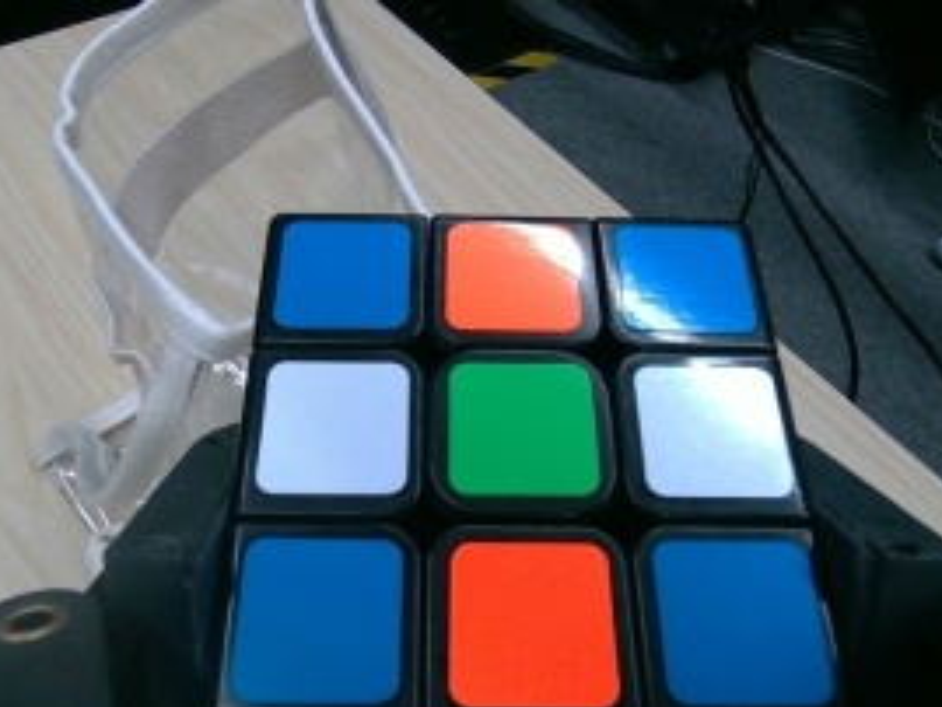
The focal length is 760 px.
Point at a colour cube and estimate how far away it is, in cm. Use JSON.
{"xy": [520, 537], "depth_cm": 7.4}
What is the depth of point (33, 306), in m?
0.377
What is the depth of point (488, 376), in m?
0.082
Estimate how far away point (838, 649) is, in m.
0.071
